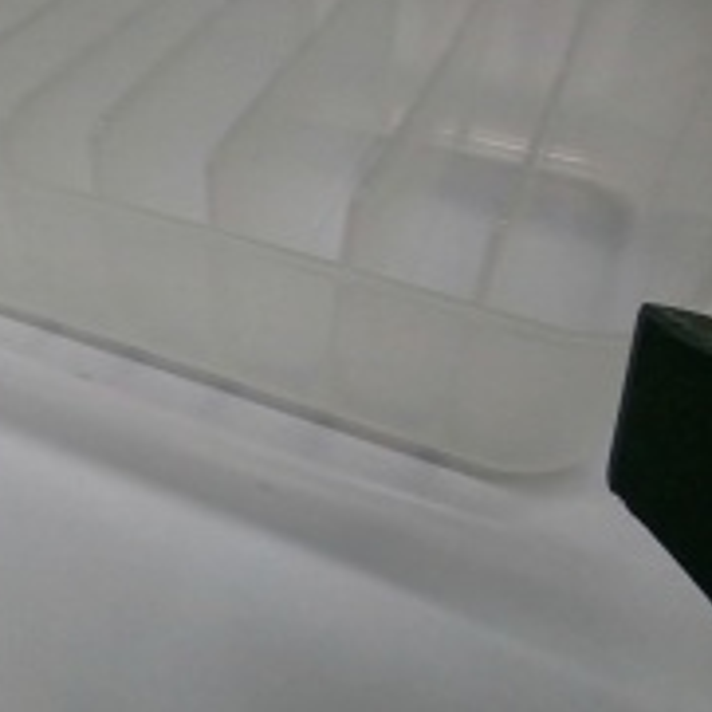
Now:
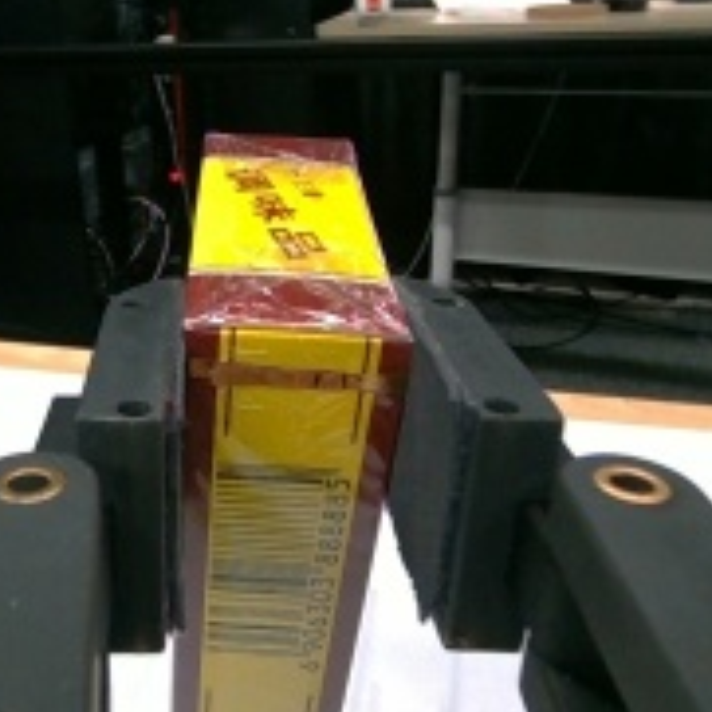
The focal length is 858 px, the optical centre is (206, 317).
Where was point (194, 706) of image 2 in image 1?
out of view
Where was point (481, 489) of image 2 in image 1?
on the gripper
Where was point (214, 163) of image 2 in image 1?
out of view
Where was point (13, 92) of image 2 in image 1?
out of view
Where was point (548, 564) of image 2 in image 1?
on the gripper
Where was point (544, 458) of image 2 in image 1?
on the gripper
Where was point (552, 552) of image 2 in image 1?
on the gripper
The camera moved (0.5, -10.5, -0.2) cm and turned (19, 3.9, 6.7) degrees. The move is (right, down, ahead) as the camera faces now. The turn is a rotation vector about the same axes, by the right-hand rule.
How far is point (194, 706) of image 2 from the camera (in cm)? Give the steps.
In image 1: out of view, so can't triangulate
Depth by eye ≈ 11.7 cm
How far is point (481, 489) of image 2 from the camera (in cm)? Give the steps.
In image 1: it moves with the camera, so can't triangulate
Depth by eye ≈ 7.6 cm
